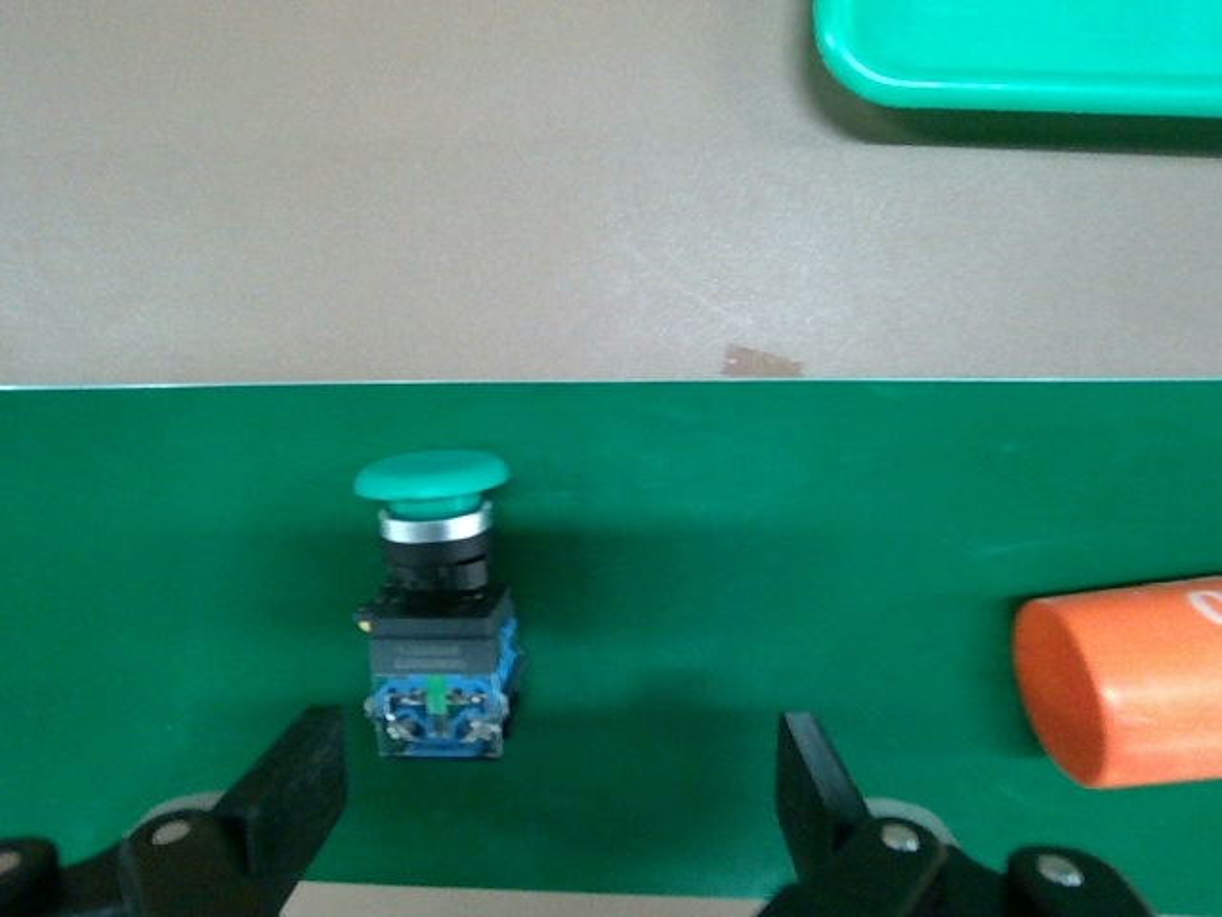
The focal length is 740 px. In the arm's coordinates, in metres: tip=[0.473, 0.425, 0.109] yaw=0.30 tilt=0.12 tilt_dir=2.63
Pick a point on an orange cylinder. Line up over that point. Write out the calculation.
Orange cylinder: pixel (1117, 667)
Where the gripper would land: (589, 667)
Gap right in the picture ≈ 0.127 m
Gap up in the picture ≈ 0.009 m
Picture right, in the arm's axes = (cos(yaw), sin(yaw)) = (cos(0.30), sin(0.30)) = (0.955, 0.296)
Picture up, in the arm's axes = (-sin(yaw), cos(yaw)) = (-0.296, 0.955)
Move = gap right · picture right + gap up · picture up = 0.127 · (0.955, 0.296) + 0.009 · (-0.296, 0.955) = (0.119, 0.046) m
Goal = tip + move = (0.473, 0.425) + (0.119, 0.046) = (0.592, 0.471) m
Length of the move = √(0.119² + 0.046²) = 0.128 m
Lined up before moving (within 0.02 m)? 0.128 ≥ 0.02, so no
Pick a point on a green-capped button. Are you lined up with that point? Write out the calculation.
Green-capped button: pixel (426, 486)
Where the gripper would land: (589, 667)
Gap right in the picture ≈ -0.037 m
Gap up in the picture ≈ 0.053 m
Picture right, in the arm's axes = (cos(yaw), sin(yaw)) = (cos(0.30), sin(0.30)) = (0.955, 0.296)
Picture up, in the arm's axes = (-sin(yaw), cos(yaw)) = (-0.296, 0.955)
Move = gap right · picture right + gap up · picture up = -0.037 · (0.955, 0.296) + 0.053 · (-0.296, 0.955) = (-0.051, 0.040) m
Goal = tip + move = (0.473, 0.425) + (-0.051, 0.040) = (0.422, 0.465) m
Length of the move = √((-0.051)² + 0.040²) = 0.065 m
Lined up (within 0.02 m)? 0.065 ≥ 0.02, so no
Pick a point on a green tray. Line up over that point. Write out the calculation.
Green tray: pixel (1007, 56)
Where the gripper would land: (589, 667)
Gap right in the picture ≈ 0.144 m
Gap up in the picture ≈ 0.197 m
Picture right, in the arm's axes = (cos(yaw), sin(yaw)) = (cos(0.30), sin(0.30)) = (0.955, 0.296)
Picture up, in the arm's axes = (-sin(yaw), cos(yaw)) = (-0.296, 0.955)
Move = gap right · picture right + gap up · picture up = 0.144 · (0.955, 0.296) + 0.197 · (-0.296, 0.955) = (0.079, 0.231) m
Goal = tip + move = (0.473, 0.425) + (0.079, 0.231) = (0.552, 0.656) m
Length of the move = √(0.079² + 0.231²) = 0.244 m
Lined up before moving (within 0.02 m)? 0.244 ≥ 0.02, so no
